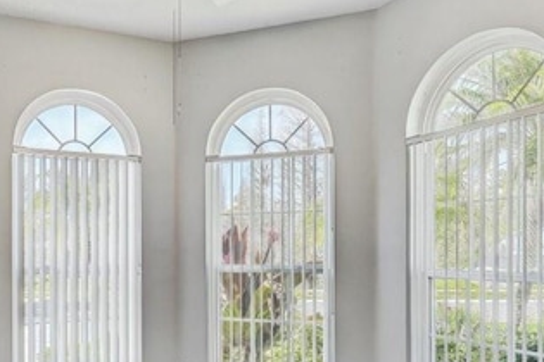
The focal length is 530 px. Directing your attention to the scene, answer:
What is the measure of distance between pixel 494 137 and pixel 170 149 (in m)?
2.12

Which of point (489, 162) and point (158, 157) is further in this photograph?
point (158, 157)

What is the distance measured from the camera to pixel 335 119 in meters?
3.82

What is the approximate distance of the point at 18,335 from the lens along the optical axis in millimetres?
3234

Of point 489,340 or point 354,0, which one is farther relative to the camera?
point 354,0

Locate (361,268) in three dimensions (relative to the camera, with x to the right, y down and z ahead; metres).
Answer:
(0.58, 0.59, 3.65)

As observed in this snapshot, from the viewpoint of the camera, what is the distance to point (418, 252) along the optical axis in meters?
3.38

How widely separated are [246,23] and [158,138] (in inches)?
39.7

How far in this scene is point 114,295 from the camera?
366cm

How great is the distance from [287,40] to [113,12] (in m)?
1.21

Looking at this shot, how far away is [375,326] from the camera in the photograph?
3.57 meters

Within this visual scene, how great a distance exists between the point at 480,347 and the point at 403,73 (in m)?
1.68

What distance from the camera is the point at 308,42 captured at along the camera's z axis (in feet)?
12.8

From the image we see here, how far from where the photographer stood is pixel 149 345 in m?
3.74

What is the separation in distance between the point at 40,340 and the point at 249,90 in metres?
2.30

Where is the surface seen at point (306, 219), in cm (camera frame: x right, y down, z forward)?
(22, 28, 379)

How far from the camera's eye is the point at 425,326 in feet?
10.8

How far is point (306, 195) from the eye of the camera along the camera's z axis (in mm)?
3809

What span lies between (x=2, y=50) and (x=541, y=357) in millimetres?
3592

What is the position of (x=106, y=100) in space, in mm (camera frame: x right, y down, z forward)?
(-1205, -581, 3802)
